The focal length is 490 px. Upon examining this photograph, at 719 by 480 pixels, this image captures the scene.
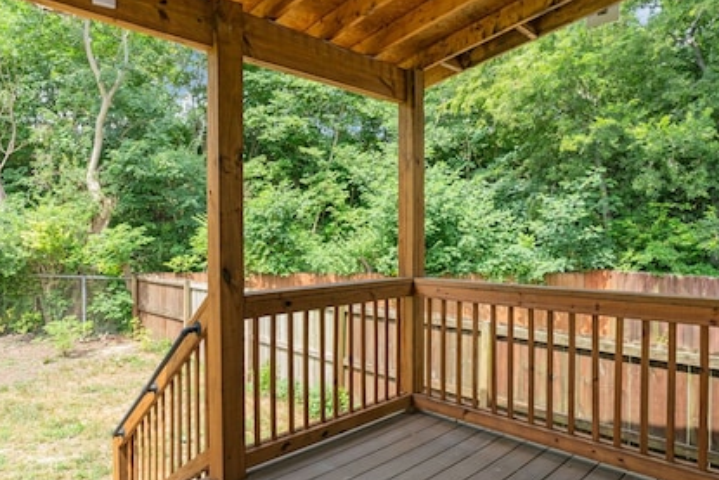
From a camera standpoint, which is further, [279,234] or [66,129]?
[66,129]

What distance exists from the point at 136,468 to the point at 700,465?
3673mm

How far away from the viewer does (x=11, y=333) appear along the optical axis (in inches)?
323

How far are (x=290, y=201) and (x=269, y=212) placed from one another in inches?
15.5

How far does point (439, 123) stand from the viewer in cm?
990

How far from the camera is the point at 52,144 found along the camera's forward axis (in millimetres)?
10019

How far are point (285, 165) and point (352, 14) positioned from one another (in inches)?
276

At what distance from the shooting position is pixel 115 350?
7878mm

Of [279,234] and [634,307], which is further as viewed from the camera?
[279,234]

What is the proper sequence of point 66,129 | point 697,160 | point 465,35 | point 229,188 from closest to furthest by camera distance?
point 229,188 < point 465,35 < point 697,160 < point 66,129

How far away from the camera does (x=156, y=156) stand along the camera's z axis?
10193 mm

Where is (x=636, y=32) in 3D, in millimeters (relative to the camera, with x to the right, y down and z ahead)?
(4716, -3555, 8750)

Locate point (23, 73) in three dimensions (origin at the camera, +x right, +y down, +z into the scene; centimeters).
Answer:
(-725, -358, 1032)

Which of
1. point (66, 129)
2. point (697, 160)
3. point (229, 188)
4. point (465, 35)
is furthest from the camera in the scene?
point (66, 129)

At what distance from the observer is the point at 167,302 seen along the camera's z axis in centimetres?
799

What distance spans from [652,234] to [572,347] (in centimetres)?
640

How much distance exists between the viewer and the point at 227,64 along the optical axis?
245 cm

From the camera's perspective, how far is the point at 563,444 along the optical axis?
9.47 feet

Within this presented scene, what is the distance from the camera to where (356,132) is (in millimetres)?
10267

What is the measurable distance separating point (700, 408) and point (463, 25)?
2.53m

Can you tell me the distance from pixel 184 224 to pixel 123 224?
1302mm

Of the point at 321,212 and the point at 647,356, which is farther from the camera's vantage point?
the point at 321,212

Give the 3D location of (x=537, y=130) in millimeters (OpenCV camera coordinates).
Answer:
(3211, -1977, 9161)
